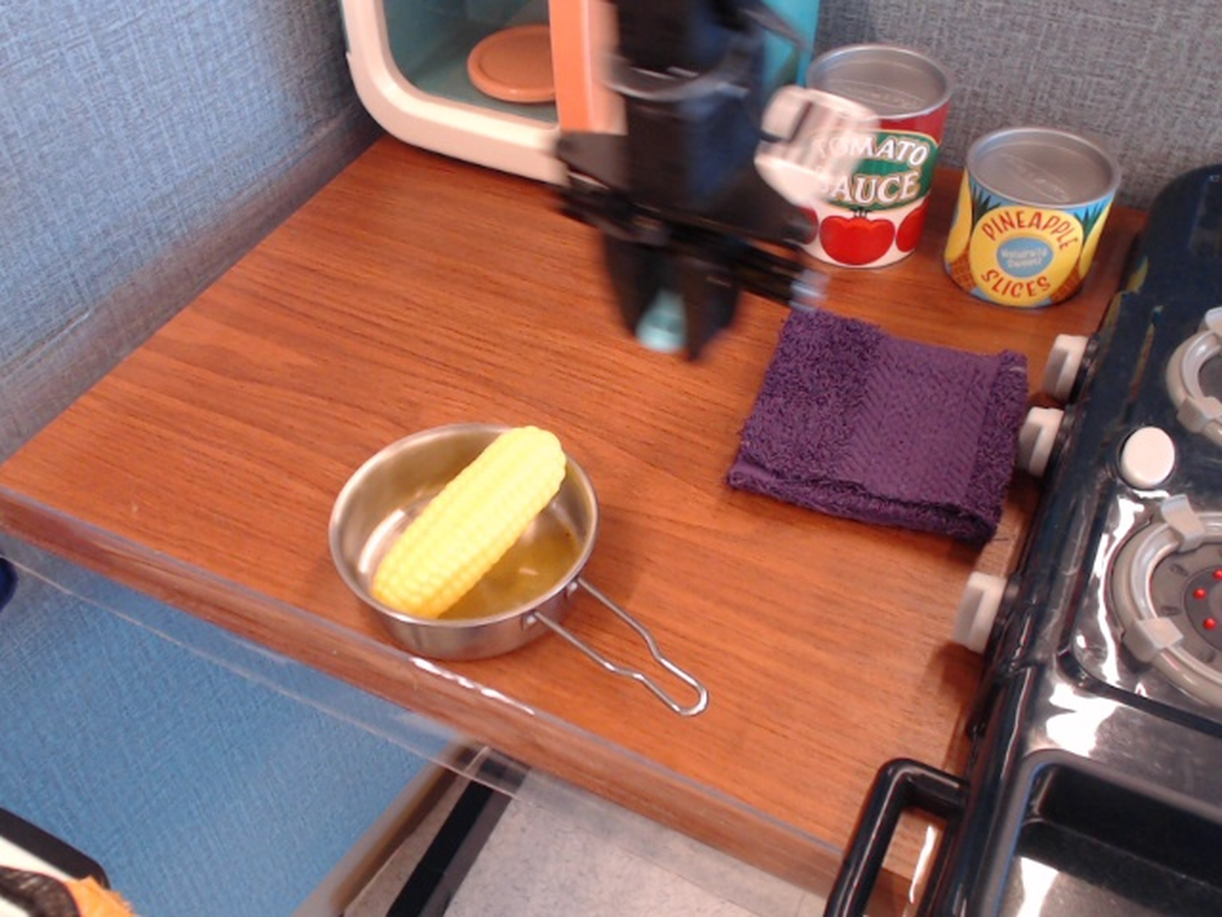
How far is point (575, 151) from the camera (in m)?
0.39
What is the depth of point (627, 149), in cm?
36.5
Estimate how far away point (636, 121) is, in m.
0.35
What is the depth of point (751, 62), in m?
0.35
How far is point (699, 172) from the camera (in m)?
0.36
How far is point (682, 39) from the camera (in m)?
0.32
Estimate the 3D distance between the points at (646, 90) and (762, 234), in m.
0.06
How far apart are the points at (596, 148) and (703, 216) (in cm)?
5.2
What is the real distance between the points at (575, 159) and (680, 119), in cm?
5.8
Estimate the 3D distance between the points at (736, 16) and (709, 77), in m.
0.02
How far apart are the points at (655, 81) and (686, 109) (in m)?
0.01
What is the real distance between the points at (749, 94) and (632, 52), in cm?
4.7
